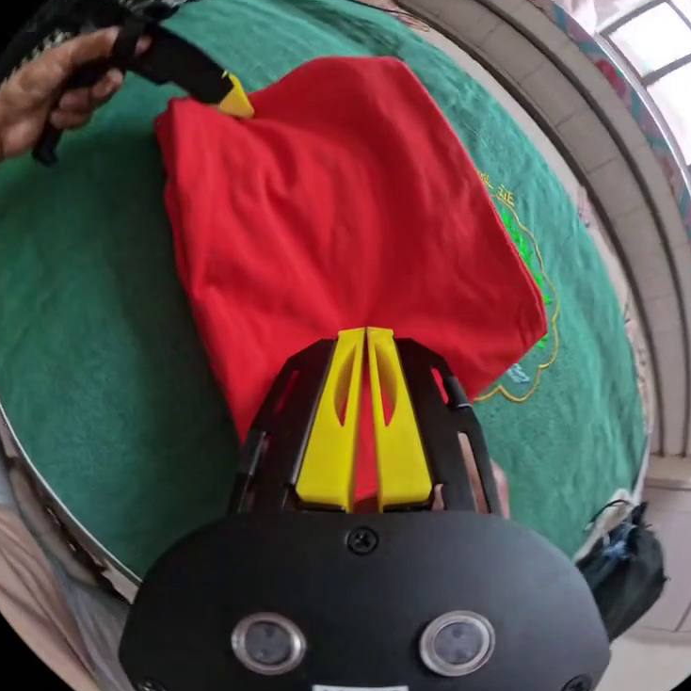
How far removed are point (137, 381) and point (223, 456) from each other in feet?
0.259

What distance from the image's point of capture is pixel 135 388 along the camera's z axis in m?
0.151

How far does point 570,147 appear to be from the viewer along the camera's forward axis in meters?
0.683

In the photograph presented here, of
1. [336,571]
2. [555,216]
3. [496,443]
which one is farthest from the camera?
[555,216]

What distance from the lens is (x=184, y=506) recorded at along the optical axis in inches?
6.01

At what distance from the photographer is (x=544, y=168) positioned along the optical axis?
13.75 inches

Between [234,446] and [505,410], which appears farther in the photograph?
[505,410]

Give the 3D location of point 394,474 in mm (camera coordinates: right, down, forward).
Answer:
(13, 34, 65)

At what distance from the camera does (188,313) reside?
0.169 m

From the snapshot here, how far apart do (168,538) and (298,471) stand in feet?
0.598

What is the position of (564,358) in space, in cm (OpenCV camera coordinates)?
(31.1, 1.9, 29.9)

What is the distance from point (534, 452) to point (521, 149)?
498mm

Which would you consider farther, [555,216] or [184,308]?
[555,216]

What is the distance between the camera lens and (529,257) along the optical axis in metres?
0.303

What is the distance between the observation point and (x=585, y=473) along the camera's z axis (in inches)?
12.05

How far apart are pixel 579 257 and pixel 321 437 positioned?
0.548 m

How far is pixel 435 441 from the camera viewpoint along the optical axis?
71 mm

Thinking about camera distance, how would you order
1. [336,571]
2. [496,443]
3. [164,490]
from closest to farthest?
[336,571] → [164,490] → [496,443]

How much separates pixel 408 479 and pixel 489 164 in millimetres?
435

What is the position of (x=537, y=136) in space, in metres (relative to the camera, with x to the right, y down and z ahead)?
(0.472, -0.535, 0.432)

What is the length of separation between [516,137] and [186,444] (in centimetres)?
63.6

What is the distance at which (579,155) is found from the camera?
68.0 cm

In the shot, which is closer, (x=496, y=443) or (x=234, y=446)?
(x=234, y=446)
